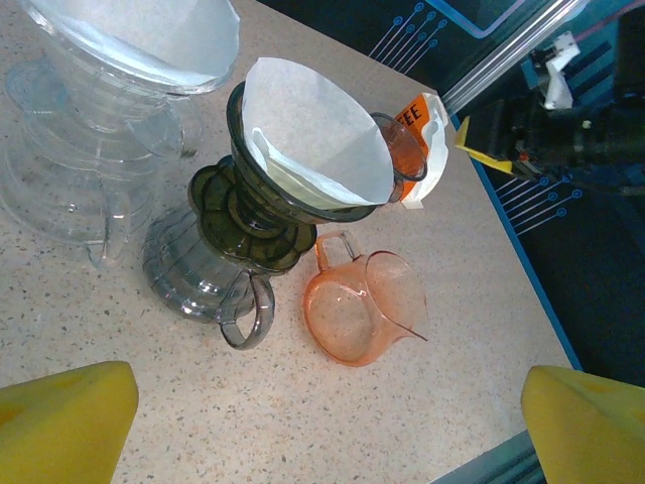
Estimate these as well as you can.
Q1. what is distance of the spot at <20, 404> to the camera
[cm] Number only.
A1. 7.0

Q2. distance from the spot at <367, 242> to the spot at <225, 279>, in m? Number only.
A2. 0.259

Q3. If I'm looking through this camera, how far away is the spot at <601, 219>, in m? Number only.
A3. 0.712

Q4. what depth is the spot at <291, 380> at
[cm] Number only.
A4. 34.5

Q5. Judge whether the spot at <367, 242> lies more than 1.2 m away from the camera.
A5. no

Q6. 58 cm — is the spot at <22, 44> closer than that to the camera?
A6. yes

